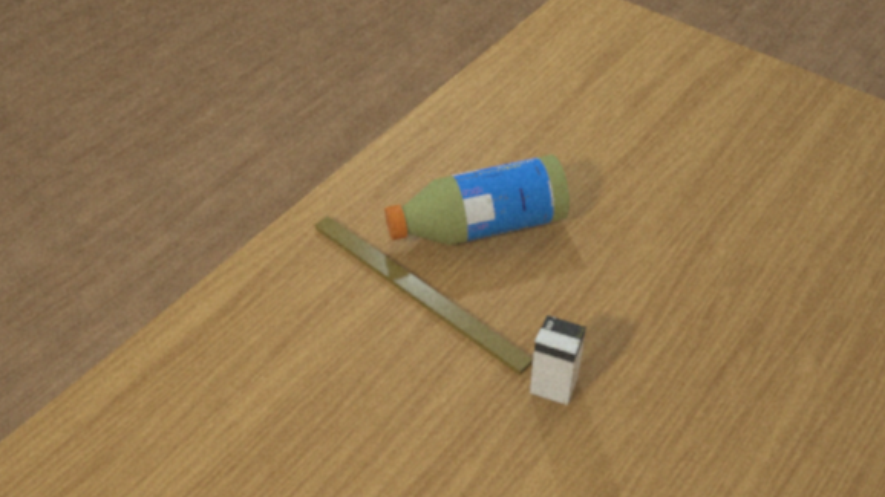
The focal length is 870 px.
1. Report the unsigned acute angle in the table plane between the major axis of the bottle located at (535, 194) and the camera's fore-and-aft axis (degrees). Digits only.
76
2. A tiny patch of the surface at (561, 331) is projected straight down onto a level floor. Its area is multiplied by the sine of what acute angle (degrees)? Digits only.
90
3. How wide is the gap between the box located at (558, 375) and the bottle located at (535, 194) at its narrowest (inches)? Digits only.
5.3
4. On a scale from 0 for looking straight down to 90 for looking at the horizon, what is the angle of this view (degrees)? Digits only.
43
